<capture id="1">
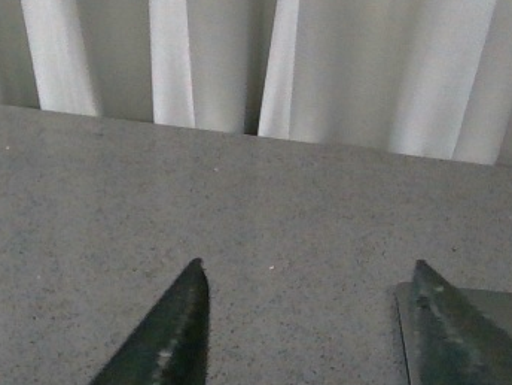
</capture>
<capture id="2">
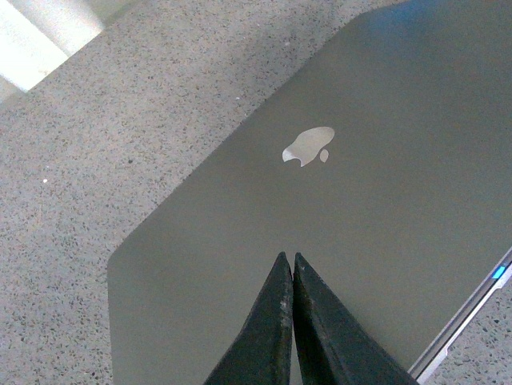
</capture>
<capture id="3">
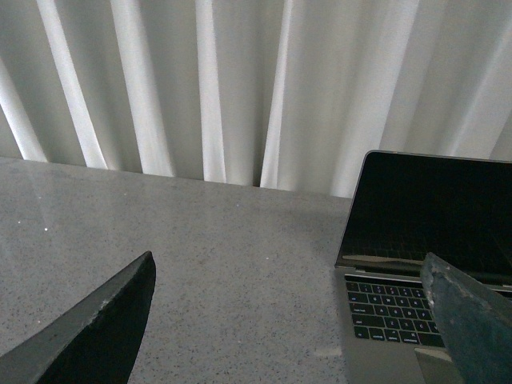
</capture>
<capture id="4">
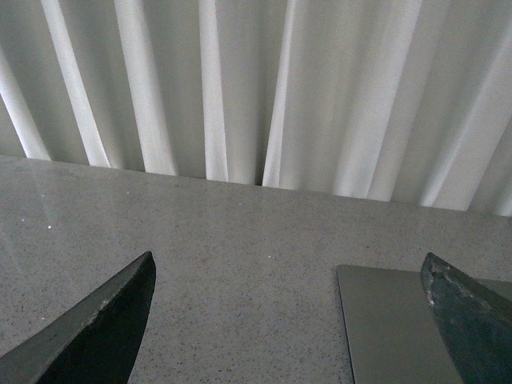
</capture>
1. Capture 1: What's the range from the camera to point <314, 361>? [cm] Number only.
43.4
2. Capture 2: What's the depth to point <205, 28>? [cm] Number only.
33.1
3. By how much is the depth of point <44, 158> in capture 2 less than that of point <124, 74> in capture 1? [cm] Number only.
38.2
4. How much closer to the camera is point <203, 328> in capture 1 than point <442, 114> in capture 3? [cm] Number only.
49.4
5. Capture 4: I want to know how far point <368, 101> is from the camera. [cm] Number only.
56.7
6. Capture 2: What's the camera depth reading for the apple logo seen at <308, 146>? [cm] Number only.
25.1
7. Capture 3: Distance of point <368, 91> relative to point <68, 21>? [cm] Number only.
53.7
